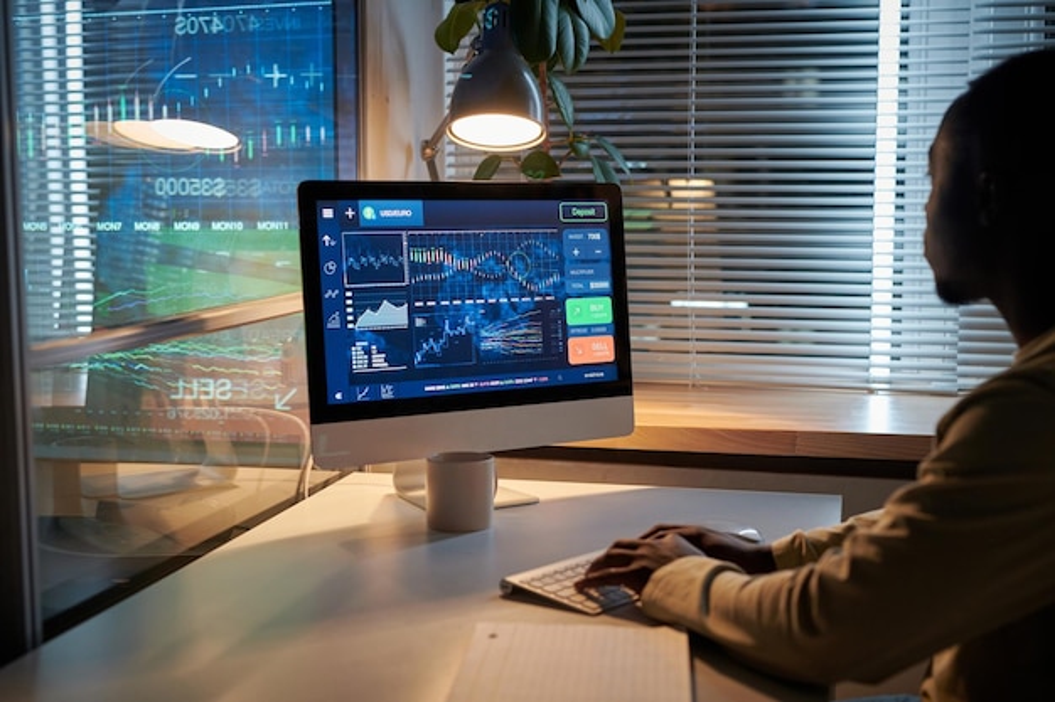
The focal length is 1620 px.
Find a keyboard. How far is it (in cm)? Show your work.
Pixel: (563, 586)
Edge pixels: (503, 578), (636, 596)
Span in pixels = sqrt((636 - 503)^2 + (596 - 578)^2) = 134 px
Real span ≈ 15.1 cm
Depth = focal length * real span / span in pixels = 1620 * 15.1 / 134 = 182.6 cm
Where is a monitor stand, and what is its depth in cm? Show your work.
Pixel: (417, 487)
Edge pixels: (393, 478), (536, 502)
Span in pixels = sqrt((536 - 393)^2 + (502 - 478)^2) = 145 px
Real span ≈ 20.4 cm
Depth = focal length * real span / span in pixels = 1620 * 20.4 / 145 = 227.9 cm
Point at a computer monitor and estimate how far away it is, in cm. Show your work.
Pixel: (464, 319)
Edge pixels: (305, 325), (626, 308)
Span in pixels = sqrt((626 - 305)^2 + (325 - 308)^2) = 321 px
Real span ≈ 40.7 cm
Depth = focal length * real span / span in pixels = 1620 * 40.7 / 321 = 205.4 cm
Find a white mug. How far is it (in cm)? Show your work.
Pixel: (459, 490)
Edge pixels: (454, 531), (465, 452)
Span in pixels = sqrt((465 - 454)^2 + (531 - 452)^2) = 80 px
Real span ≈ 10.2 cm
Depth = focal length * real span / span in pixels = 1620 * 10.2 / 80 = 206.6 cm
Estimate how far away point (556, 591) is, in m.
1.804
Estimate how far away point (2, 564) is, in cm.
167.9
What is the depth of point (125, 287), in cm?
189.4
